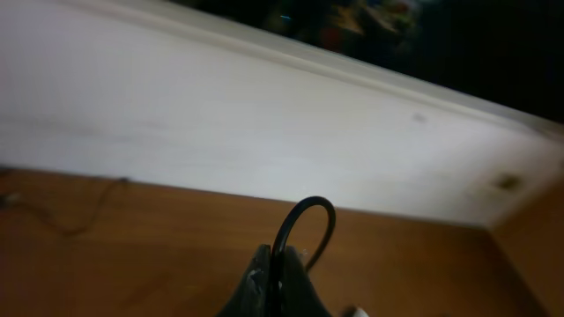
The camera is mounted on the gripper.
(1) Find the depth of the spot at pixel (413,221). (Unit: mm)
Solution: 889
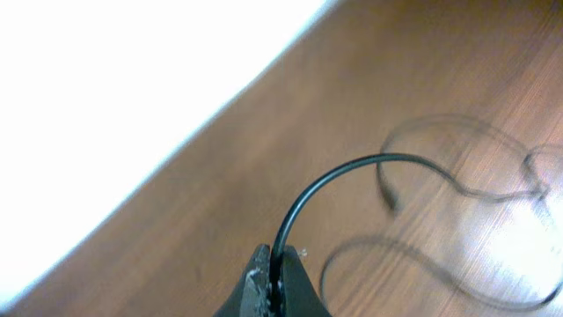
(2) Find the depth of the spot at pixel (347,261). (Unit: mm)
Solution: 402
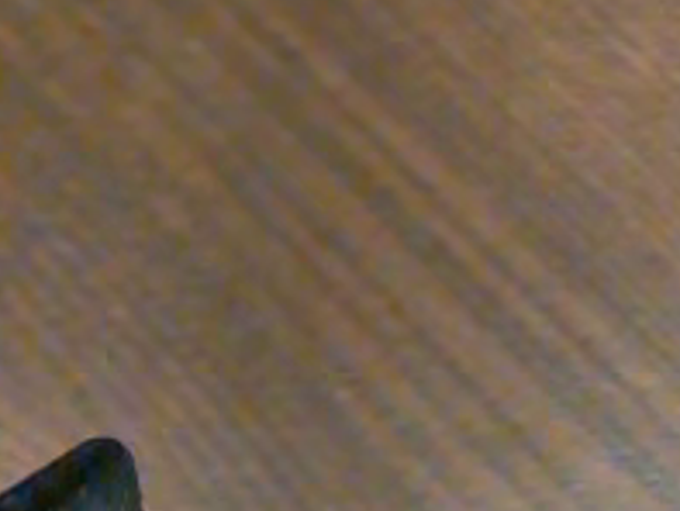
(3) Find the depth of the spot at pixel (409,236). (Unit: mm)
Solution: 162
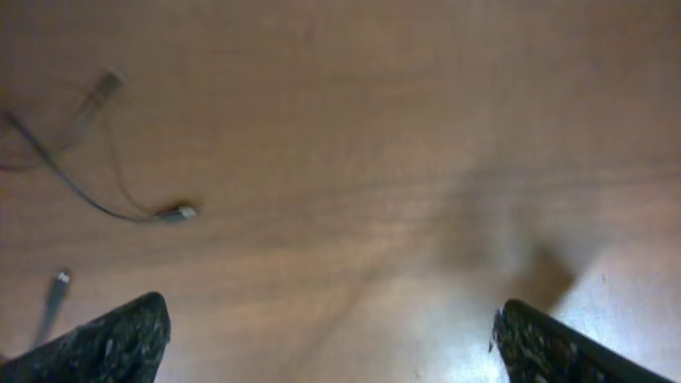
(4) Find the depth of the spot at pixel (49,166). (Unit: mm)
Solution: 328
